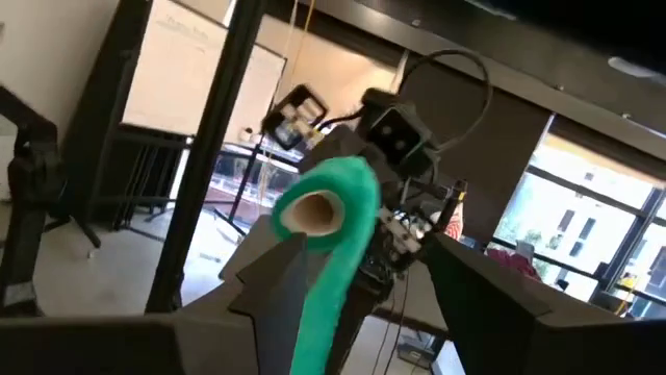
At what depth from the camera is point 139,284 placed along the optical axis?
6.942 ft

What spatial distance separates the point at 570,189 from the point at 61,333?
13.627 ft

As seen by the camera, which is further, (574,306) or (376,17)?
(376,17)

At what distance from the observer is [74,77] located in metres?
2.45

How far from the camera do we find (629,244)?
3416mm

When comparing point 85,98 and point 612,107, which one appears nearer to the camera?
point 85,98

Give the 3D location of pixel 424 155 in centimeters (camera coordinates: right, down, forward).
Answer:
(7.9, -3.0, 31.2)

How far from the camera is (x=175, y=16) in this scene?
2.37m

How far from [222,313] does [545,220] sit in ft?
13.31

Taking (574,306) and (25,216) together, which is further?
(25,216)

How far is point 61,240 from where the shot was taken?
7.420ft

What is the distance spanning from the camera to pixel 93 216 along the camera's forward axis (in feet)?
8.09

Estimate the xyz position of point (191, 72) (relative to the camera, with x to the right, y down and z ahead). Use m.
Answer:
(-1.167, -0.920, 2.639)

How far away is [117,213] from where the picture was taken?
2.59m

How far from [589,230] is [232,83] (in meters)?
4.06

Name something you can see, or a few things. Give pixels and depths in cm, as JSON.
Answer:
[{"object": "whiteboard", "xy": [198, 77], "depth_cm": 271.3}]

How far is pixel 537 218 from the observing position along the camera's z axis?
3473 mm

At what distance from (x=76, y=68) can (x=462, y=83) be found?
10.678 ft
